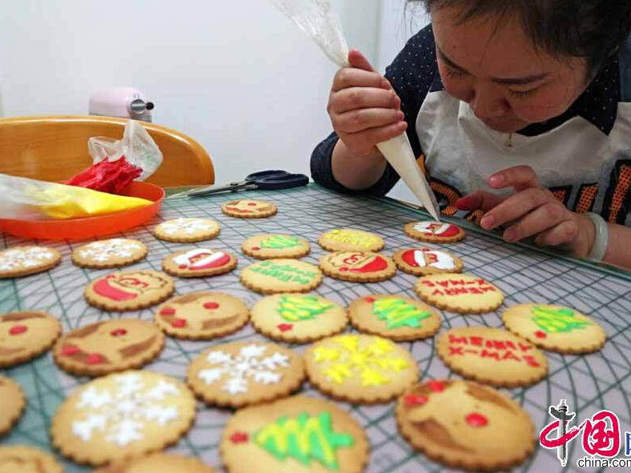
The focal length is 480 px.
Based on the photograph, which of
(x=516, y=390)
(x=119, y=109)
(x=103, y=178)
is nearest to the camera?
(x=516, y=390)

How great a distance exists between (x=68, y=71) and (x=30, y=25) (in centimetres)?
15

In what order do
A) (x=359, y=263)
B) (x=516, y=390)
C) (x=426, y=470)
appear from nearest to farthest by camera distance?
(x=426, y=470), (x=516, y=390), (x=359, y=263)

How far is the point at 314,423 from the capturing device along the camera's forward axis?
0.32 meters

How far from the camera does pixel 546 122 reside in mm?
808

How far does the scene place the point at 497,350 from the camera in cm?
41

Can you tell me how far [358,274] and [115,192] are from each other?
1.38 feet

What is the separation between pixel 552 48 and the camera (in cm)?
54

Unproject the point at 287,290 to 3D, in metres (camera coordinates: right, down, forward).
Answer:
(-0.03, 0.06, 0.51)

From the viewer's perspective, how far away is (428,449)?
31 centimetres

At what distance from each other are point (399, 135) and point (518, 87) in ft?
0.65

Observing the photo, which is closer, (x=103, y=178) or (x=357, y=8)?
(x=103, y=178)

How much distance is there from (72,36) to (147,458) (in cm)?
148

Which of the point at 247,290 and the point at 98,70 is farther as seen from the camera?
the point at 98,70

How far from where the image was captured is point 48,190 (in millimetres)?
649

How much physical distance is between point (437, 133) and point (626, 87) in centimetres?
31

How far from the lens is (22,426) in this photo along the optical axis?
1.02 feet

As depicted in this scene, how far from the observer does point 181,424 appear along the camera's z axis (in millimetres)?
316

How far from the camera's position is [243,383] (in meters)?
0.36

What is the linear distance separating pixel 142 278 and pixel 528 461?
395mm

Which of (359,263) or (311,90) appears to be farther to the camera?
(311,90)

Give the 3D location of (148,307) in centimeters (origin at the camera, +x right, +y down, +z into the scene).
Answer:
(-16, 7, 47)

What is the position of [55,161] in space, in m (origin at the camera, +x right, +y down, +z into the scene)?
(-0.55, -0.16, 1.01)
